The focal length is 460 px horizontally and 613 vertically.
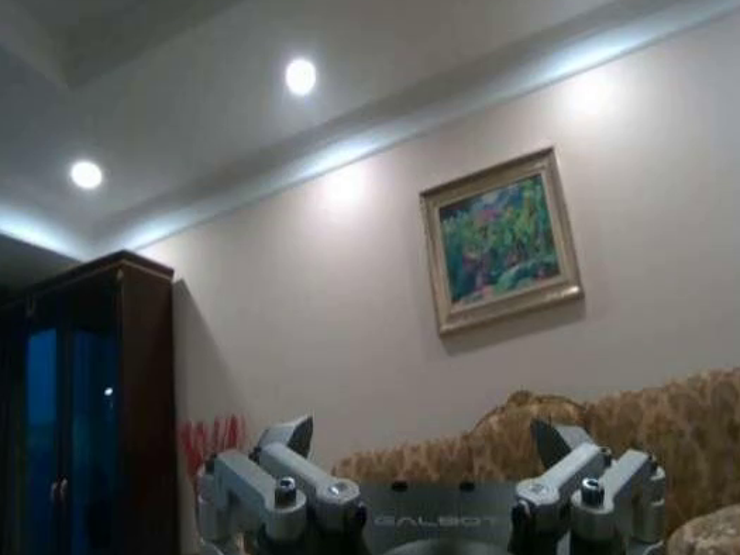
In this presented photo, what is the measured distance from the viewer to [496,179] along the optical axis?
258.9cm

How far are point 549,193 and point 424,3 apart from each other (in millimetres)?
1010

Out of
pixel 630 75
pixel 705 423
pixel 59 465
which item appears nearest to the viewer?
pixel 705 423

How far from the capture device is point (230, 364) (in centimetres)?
303.9

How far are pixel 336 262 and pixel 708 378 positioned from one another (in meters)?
1.991

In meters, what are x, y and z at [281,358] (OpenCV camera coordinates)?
(-0.552, 0.380, 2.916)

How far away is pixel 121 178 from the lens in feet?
10.489

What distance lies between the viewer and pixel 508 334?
2.454 metres

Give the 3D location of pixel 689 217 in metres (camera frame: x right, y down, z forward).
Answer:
(1.635, -0.230, 2.233)

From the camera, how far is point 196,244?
331.7cm

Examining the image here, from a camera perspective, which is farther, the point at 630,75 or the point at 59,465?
the point at 59,465

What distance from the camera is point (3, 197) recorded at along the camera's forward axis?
121.66 inches

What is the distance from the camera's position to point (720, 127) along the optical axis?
2.249m

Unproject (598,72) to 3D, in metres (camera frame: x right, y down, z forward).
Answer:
(1.298, -0.875, 2.523)

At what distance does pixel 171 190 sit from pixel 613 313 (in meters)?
2.972

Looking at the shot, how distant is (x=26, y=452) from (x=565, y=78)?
12.126ft

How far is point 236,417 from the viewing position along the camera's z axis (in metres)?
2.955

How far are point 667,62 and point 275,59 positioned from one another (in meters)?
2.136

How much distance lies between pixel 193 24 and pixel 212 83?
0.366 meters

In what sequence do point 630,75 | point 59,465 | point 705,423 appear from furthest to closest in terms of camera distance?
1. point 59,465
2. point 630,75
3. point 705,423

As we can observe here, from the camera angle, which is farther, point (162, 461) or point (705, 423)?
point (162, 461)

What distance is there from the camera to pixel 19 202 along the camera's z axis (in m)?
3.181

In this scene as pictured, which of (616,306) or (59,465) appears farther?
(59,465)
